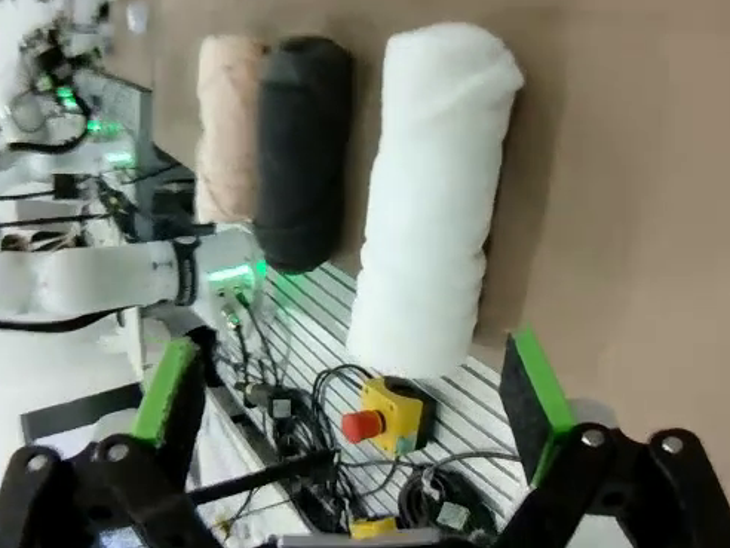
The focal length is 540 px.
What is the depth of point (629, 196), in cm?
26.9
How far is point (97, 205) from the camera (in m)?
2.48
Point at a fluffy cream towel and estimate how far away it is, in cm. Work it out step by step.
Location: (230, 58)
Opposite edges: (221, 221), (233, 36)
Span in pixels = sqrt((233 - 221)**2 + (221 - 36)**2) = 185 px
Physical span ~ 20.9 cm
Depth = focal length * physical span / span in pixels = 540 * 20.9 / 185 = 61.0 cm
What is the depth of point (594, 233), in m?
0.29
